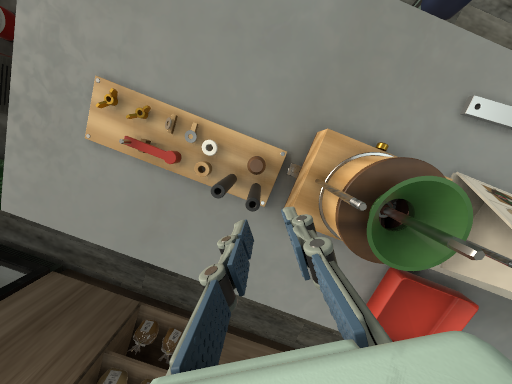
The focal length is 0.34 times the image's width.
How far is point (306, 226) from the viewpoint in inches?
5.44

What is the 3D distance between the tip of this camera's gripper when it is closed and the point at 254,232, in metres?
0.236

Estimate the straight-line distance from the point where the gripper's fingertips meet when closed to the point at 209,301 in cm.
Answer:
8.3

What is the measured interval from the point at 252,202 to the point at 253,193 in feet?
0.048

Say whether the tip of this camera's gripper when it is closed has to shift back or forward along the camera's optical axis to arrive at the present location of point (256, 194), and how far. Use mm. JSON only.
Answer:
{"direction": "forward", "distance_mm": 109}

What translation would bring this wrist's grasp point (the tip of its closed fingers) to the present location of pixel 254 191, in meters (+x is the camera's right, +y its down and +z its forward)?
(-0.013, -0.038, 0.124)

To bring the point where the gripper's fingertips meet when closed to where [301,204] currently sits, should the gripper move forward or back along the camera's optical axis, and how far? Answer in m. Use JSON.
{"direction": "forward", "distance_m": 0.150}

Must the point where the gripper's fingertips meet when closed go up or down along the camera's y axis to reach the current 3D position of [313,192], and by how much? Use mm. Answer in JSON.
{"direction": "up", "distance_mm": 37}

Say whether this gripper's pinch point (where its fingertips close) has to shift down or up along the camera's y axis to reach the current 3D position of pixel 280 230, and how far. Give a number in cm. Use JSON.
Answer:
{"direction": "down", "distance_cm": 4.3}

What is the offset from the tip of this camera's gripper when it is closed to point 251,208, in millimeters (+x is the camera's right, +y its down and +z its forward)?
(-16, -15, 90)

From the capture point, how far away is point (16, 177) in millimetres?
391

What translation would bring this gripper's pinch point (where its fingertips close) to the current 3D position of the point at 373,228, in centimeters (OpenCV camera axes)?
(12.4, 0.4, 5.0)

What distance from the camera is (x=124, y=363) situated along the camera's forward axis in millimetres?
999

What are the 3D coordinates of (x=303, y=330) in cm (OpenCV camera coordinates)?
(35.5, 103.6, 141.1)

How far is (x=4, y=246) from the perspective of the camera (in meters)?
1.305

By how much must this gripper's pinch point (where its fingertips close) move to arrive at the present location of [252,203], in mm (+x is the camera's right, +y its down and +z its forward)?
(-15, -21, 111)

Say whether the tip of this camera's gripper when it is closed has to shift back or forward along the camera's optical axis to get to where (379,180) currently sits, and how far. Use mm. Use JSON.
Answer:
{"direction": "forward", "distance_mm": 67}

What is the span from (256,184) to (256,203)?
0.330 ft

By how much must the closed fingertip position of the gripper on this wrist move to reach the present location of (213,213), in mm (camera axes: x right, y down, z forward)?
(-98, 7, 225)
